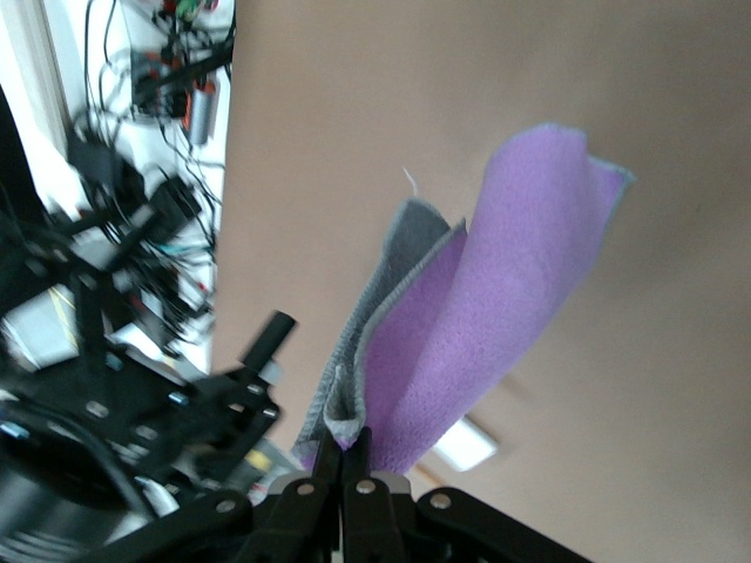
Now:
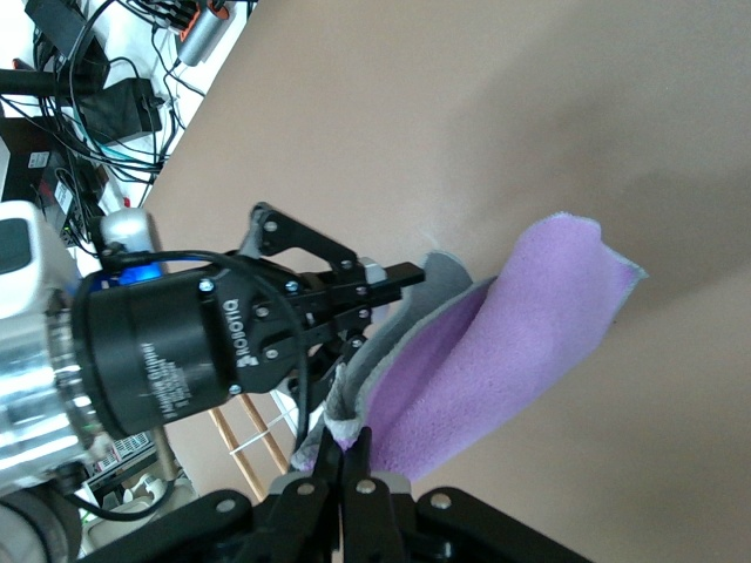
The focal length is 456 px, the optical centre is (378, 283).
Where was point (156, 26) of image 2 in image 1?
[163, 126]
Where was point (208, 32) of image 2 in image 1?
[204, 109]
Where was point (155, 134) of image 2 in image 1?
[198, 216]
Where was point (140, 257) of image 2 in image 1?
moved
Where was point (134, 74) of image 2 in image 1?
[164, 176]
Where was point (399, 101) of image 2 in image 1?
[388, 89]
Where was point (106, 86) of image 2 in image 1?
[148, 197]
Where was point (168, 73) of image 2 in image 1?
[188, 161]
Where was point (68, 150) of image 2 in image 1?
[140, 262]
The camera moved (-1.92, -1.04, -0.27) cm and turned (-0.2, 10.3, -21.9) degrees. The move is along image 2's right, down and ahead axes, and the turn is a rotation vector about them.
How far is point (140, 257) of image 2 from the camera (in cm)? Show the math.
In image 1: it moved, so can't triangulate
Estimated depth ≈ 21.9 cm
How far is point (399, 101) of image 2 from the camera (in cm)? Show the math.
In image 1: (388, 89)
Lens distortion: small
Without the rotation = (388, 89) rotated by (0.2, -10.3, 21.9) degrees = (380, 90)
Shift in x = 380 - 399 = -19 px
Pixels from centre = 380 - 378 = 2 px
Depth = (focal length * move right - pixels from centre * move ahead) / shift = (456 * (-1.92) - 2 * (-0.27)) / (-19) = (-875.52 - (-0.54)) / (-19) = -874.98 / (-19) = 46.1 cm
